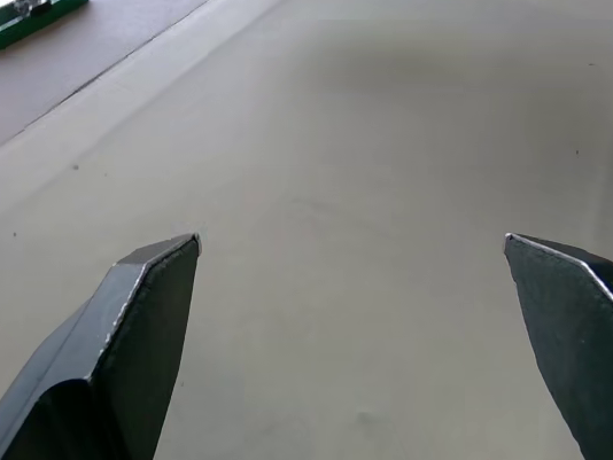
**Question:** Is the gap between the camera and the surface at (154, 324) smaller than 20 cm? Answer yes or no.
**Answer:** yes

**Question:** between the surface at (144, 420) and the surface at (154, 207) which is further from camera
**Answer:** the surface at (154, 207)

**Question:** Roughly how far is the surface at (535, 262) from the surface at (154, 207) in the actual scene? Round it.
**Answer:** 19 cm

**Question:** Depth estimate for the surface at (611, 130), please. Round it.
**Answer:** 25 cm

